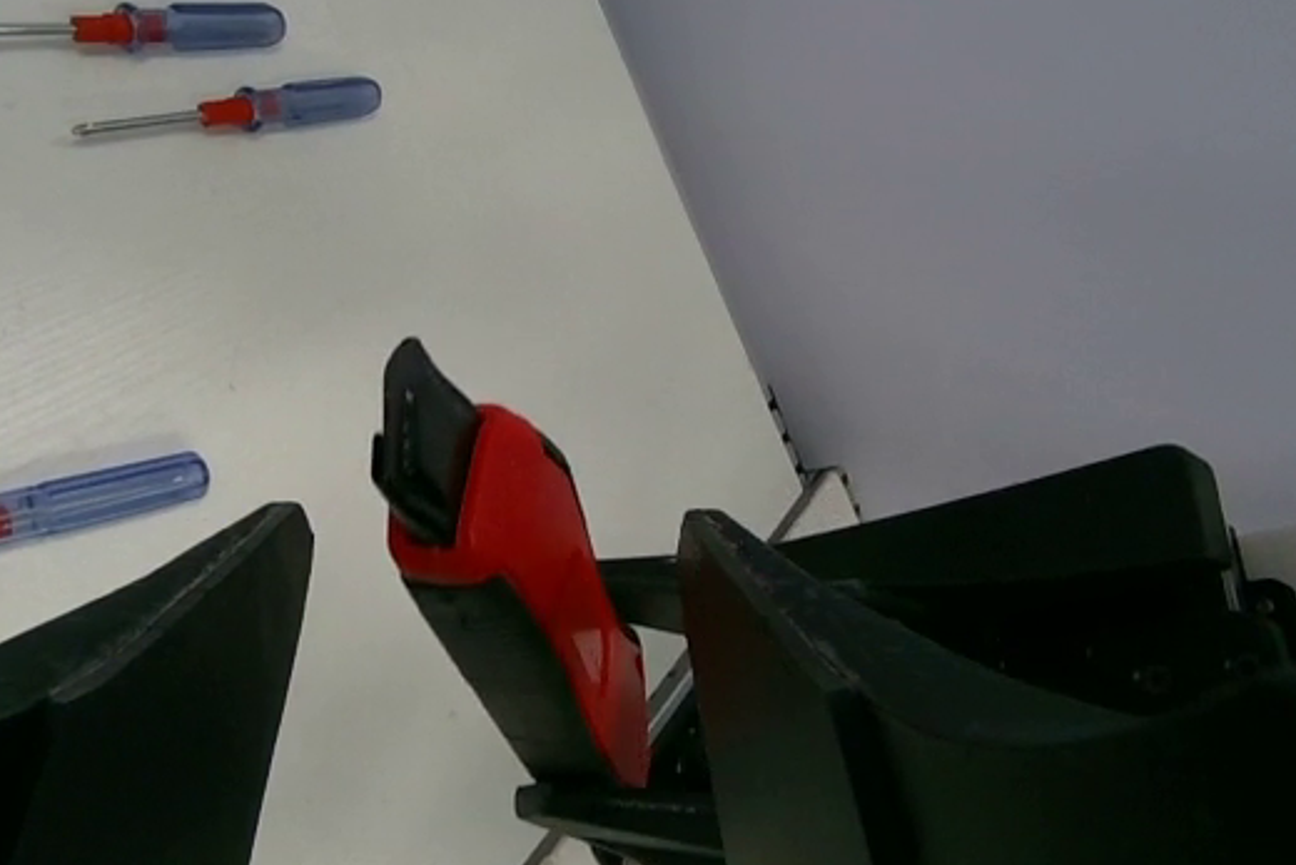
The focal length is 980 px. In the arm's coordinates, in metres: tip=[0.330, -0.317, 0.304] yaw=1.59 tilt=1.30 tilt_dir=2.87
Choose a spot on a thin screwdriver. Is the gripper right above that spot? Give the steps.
Thin screwdriver: pixel (183, 26)
Where the gripper would land: (494, 524)
Gap right in the picture ≈ 0.045 m (as if seen from straight overhead; perspective puts the point's pixel left of the landing spot)
Gap up in the picture ≈ 0.254 m
Picture right, in the arm's axes = (cos(yaw), sin(yaw)) = (cos(1.59), sin(1.59)) = (-0.019, 1.000)
Picture up, in the arm's axes = (-sin(yaw), cos(yaw)) = (-1.000, -0.019)
Move = gap right · picture right + gap up · picture up = 0.045 · (-0.019, 1.000) + 0.254 · (-1.000, -0.019) = (-0.255, 0.040) m
New position = tip + move = (0.330, -0.317) + (-0.255, 0.040) = (0.075, -0.277) m
Length of the move = √((-0.255)² + 0.040²) = 0.258 m
Lined up (within 0.02 m)? 0.258 ≥ 0.02, so no
